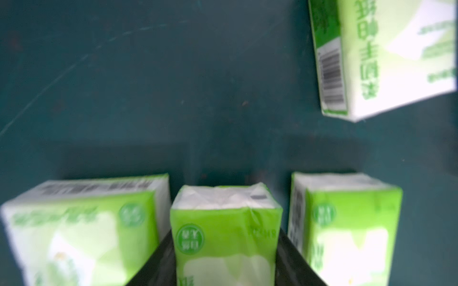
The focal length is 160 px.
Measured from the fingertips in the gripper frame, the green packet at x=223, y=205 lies 0.00 m left, 0.03 m up and 0.01 m back.
